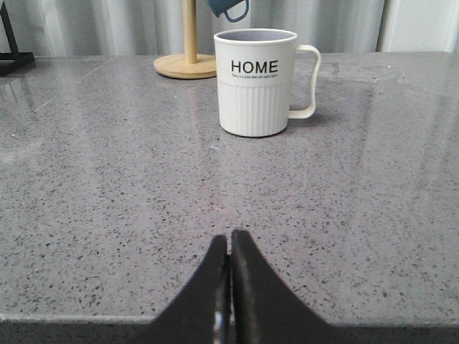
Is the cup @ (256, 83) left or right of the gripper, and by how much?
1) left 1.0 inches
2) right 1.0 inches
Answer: 2) right 1.0 inches
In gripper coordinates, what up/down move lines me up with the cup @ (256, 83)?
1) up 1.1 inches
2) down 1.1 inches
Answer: 1) up 1.1 inches
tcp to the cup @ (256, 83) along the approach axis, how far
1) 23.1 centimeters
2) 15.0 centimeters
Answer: 1) 23.1 centimeters
